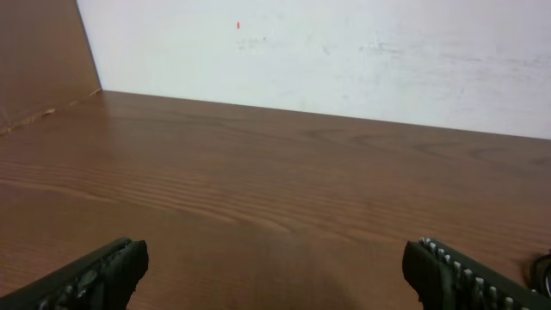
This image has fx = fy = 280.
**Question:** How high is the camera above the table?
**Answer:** 24.4 cm

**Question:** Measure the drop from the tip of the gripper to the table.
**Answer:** 16.5 cm

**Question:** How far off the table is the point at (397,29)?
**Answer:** 17.9 cm

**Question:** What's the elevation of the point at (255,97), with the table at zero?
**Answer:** 2.0 cm

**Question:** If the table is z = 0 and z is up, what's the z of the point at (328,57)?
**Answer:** 12.0 cm

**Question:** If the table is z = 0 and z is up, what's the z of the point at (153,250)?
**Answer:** 0.0 cm

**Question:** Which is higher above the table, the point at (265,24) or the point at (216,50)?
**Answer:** The point at (265,24)

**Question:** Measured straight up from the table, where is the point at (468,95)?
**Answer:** 7.1 cm

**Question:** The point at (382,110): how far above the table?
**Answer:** 2.1 cm

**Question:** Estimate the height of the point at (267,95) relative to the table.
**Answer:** 2.8 cm

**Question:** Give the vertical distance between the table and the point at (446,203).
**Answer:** 0.0 cm

